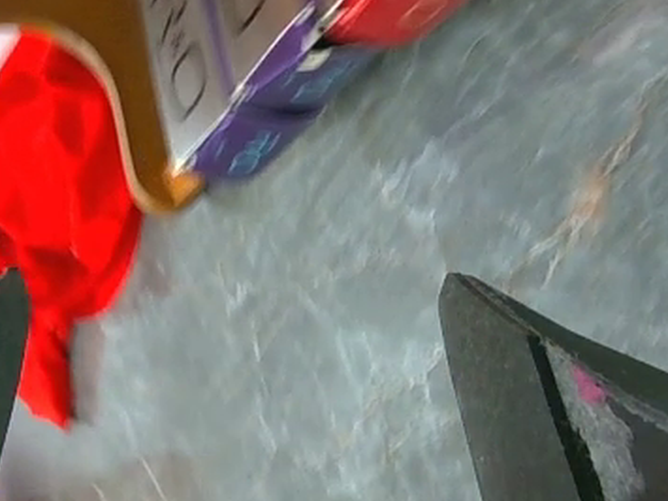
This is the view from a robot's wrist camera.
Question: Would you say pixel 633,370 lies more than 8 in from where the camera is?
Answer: No.

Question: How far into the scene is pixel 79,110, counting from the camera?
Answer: Approximately 46.8 cm.

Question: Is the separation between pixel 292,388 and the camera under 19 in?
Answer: Yes.

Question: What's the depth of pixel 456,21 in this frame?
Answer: It's roughly 25.1 cm from the lens.

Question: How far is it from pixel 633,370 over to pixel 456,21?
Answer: The distance is about 17.6 cm.

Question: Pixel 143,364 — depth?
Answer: Maybe 48.4 cm.

